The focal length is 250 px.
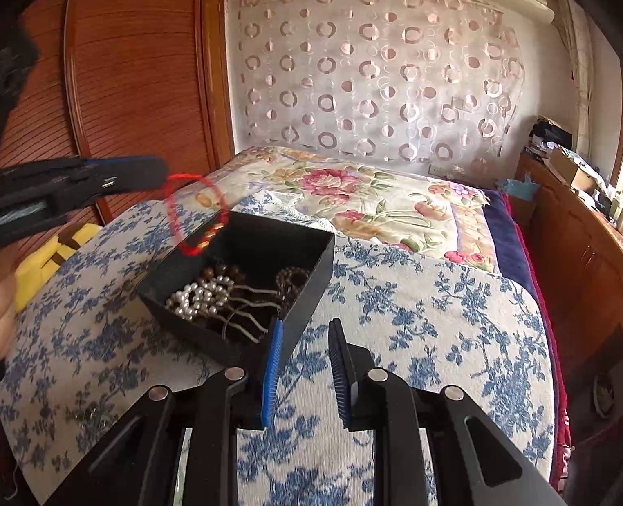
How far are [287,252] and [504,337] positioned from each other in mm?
240

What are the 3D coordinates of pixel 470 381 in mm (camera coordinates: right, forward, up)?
(134, 159, -105)

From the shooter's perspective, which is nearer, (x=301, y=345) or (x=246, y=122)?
(x=301, y=345)

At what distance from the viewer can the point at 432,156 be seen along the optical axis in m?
1.72

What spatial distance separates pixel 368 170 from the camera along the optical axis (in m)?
1.19

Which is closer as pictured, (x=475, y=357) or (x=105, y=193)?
(x=105, y=193)

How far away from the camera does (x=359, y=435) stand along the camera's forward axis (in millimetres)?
137

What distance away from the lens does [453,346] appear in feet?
0.62

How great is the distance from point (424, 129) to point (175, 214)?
73.67 inches

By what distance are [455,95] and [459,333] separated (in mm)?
1911

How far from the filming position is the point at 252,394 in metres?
0.07

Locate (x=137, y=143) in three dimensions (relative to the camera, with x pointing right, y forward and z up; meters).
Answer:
(-0.704, 0.777, 0.460)

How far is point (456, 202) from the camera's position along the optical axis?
3.266 feet

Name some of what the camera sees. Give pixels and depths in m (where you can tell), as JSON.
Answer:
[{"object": "red string bracelet", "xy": [196, 218]}, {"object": "pearl strand", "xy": [200, 297]}, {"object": "black jewelry box", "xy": [306, 291], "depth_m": 0.177}, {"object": "blue-flowered bedcover", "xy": [429, 316], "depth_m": 0.215}]

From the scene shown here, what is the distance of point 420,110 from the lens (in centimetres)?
153.5

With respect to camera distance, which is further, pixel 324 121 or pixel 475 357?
pixel 324 121

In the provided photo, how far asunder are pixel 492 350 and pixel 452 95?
6.287 ft

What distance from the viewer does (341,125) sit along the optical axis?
1820 mm
